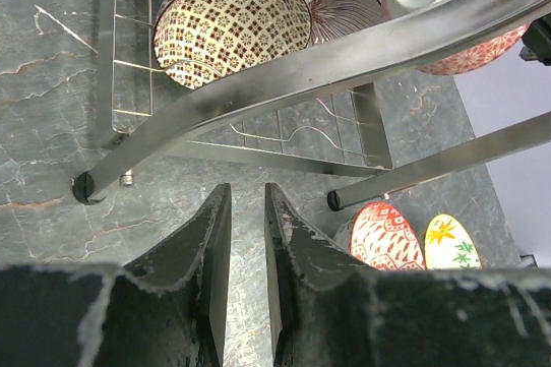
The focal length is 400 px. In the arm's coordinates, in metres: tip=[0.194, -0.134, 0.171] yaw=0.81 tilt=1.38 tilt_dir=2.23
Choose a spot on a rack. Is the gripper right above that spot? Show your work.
Rack: pixel (245, 103)
Spot straight below the gripper: (100, 254)
Gap right in the picture ≈ 0.000 m
Gap up in the picture ≈ 0.040 m
Picture right, in the arm's axes = (cos(yaw), sin(yaw)) = (cos(0.81), sin(0.81)) = (0.689, 0.724)
Picture up, in the arm's axes = (-sin(yaw), cos(yaw)) = (-0.724, 0.689)
Move = gap right × picture right + gap up × picture up = 0.000 × (0.689, 0.724) + 0.040 × (-0.724, 0.689) = (-0.029, 0.028) m
New position = tip + move = (0.194, -0.134) + (-0.029, 0.028) = (0.165, -0.106) m
Distance to move = √((-0.029)² + 0.028²) = 0.040 m
Lined up (within 0.02 m)? 0.040 ≥ 0.02, so no
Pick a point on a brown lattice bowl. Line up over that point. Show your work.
Brown lattice bowl: pixel (232, 16)
Spot straight below the gripper: (100, 254)
Gap right in the picture ≈ 0.041 m
Gap up in the picture ≈ 0.163 m
Picture right, in the arm's axes = (cos(yaw), sin(yaw)) = (cos(0.81), sin(0.81)) = (0.689, 0.724)
Picture up, in the arm's axes = (-sin(yaw), cos(yaw)) = (-0.724, 0.689)
Move = gap right × picture right + gap up × picture up = 0.041 × (0.689, 0.724) + 0.163 × (-0.724, 0.689) = (-0.090, 0.142) m
New position = tip + move = (0.194, -0.134) + (-0.090, 0.142) = (0.104, 0.008) m
Distance to move = √((-0.090)² + 0.142²) = 0.168 m
Lined up to begin with (within 0.02 m)? 0.168 ≥ 0.02, so no
